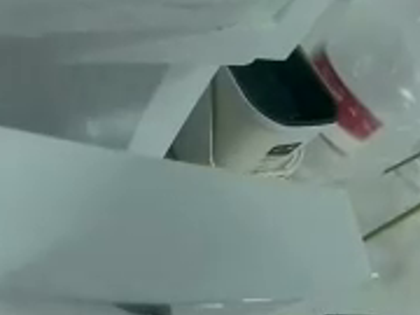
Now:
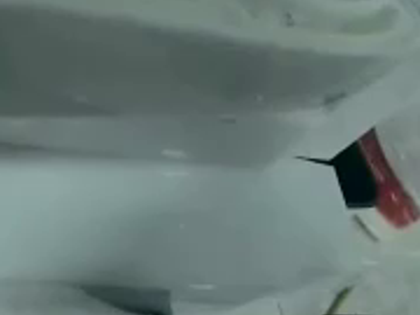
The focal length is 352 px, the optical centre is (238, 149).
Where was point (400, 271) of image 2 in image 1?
[373, 184]
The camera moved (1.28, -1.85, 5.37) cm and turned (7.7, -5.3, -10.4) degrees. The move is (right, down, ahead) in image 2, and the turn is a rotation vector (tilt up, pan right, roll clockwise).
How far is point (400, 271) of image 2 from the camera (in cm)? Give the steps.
Match in image 1: (373, 184)
Lens distortion: too large to triangulate
Depth by eye: about 77.8 cm
